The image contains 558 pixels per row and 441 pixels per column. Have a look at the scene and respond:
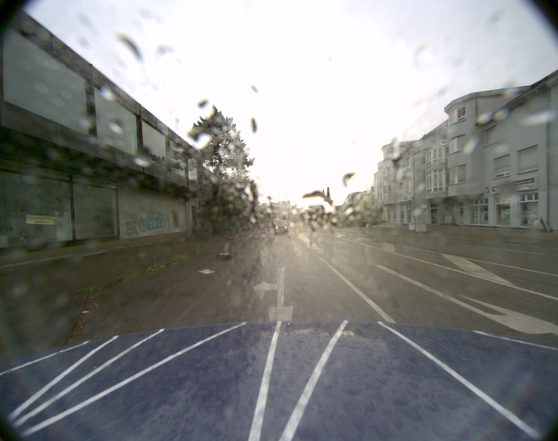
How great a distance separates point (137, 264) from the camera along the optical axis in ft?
23.7

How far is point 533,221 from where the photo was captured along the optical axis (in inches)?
515

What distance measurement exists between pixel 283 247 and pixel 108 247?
349 inches

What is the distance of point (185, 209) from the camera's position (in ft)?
55.9

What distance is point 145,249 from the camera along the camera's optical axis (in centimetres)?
1067

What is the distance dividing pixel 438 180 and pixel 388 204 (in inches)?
432

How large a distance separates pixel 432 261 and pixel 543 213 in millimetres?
13552

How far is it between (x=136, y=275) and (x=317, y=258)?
21.1ft

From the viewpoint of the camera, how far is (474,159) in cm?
1762

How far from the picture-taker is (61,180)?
301 inches

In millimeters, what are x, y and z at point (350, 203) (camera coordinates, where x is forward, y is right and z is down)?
(67365, 24189, -6654)

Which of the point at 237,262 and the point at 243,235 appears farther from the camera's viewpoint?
the point at 243,235

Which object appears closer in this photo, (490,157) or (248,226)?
(490,157)

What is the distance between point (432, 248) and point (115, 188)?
16.2 metres

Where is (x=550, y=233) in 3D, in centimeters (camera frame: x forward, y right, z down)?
(1261, 1741, 67)

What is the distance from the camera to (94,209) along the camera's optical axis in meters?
10.5

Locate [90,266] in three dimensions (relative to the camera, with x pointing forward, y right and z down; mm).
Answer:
(6680, -6459, 1504)

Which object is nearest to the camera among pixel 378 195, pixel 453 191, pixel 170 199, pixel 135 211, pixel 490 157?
pixel 135 211

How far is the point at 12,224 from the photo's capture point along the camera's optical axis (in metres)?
7.23

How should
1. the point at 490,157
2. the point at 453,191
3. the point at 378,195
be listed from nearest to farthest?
the point at 490,157
the point at 453,191
the point at 378,195

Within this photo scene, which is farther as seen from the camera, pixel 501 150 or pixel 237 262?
pixel 501 150

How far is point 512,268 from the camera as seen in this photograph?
584cm

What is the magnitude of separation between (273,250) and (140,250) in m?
6.94
